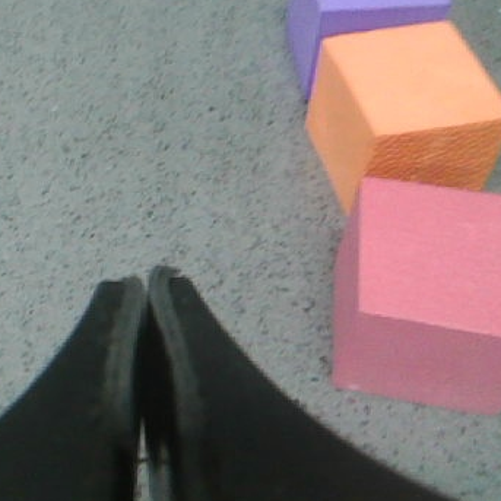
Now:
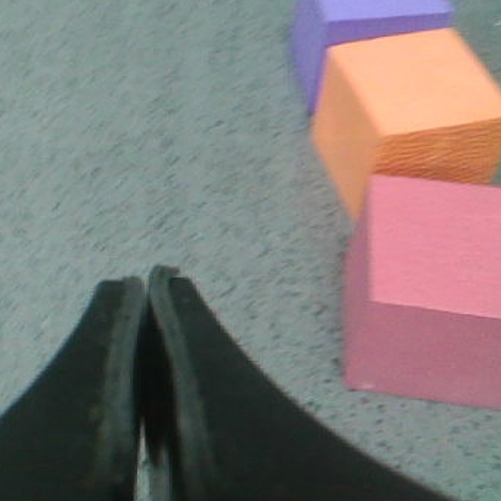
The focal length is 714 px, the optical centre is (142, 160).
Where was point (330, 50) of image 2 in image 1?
[325, 42]
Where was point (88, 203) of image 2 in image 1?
[77, 190]
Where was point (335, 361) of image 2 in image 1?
[322, 359]
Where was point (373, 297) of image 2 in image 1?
[363, 307]
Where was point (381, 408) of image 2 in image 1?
[368, 409]
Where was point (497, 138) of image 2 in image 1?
[493, 135]
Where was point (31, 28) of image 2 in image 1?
[22, 4]
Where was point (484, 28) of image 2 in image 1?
[484, 14]
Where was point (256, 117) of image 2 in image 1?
[249, 103]
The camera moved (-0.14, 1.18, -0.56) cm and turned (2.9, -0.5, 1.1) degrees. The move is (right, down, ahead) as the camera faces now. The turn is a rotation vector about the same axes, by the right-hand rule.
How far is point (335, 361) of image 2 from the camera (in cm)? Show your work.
In image 1: (322, 359)
Lens distortion: small
Corrected for the turn = (322, 359) rotated by (-2.9, 0.5, -1.1) degrees = (336, 395)
Shift in y = 395 - 361 = 34 px
Pixels from centre = 395 - 160 = 235 px
Depth = (focal length * move down - pixels from centre * move ahead) / shift = (714 * 1.18 - 235 * (-0.56)) / 34 = (842.52 - (-131.6)) / 34 = 974.12 / 34 = 28.7 cm
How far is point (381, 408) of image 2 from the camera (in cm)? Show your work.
In image 1: (368, 409)
Lens distortion: small
Corrected for the turn = (368, 409) rotated by (-2.9, 0.5, -1.1) degrees = (384, 446)
Shift in y = 446 - 408 = 38 px
Pixels from centre = 446 - 160 = 286 px
Depth = (focal length * move down - pixels from centre * move ahead) / shift = (714 * 1.18 - 286 * (-0.56)) / 38 = (842.52 - (-160.16)) / 38 = 1002.68 / 38 = 26.4 cm
